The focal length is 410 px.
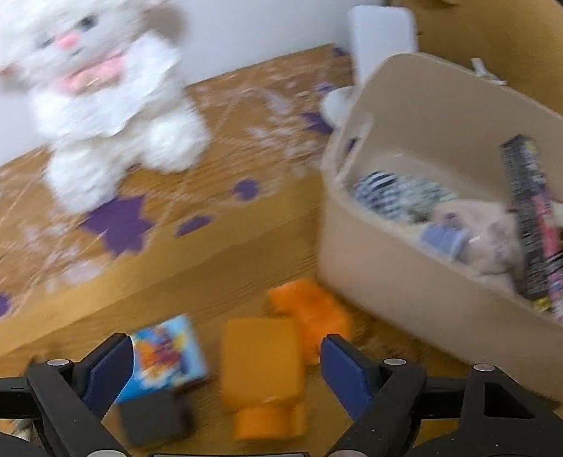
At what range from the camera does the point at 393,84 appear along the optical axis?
0.329m

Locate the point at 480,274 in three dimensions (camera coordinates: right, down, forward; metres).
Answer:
(0.127, 0.027, 0.238)

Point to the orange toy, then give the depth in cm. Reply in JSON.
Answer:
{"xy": [262, 373], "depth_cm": 23.9}

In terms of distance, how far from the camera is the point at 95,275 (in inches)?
12.31

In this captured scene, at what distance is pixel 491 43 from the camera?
1.374 ft

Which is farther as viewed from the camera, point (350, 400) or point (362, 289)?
point (362, 289)

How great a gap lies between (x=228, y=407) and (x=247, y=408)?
1.4cm

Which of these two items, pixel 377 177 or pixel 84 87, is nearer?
pixel 84 87

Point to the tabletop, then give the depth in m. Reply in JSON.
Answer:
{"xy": [65, 268], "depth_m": 0.314}

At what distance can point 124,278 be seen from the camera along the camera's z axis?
1.026 feet

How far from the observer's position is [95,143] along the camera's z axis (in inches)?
12.27

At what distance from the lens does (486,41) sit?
16.57 inches

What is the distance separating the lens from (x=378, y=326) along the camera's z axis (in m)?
0.304

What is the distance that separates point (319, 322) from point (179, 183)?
0.186 meters

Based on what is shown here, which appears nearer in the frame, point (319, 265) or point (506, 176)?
point (319, 265)

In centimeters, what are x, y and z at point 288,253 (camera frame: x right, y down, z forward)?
(0.5, 2.0, 33.7)

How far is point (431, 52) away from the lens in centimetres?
48.0

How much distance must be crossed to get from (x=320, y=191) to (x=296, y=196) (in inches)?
0.92

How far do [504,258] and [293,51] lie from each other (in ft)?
1.294
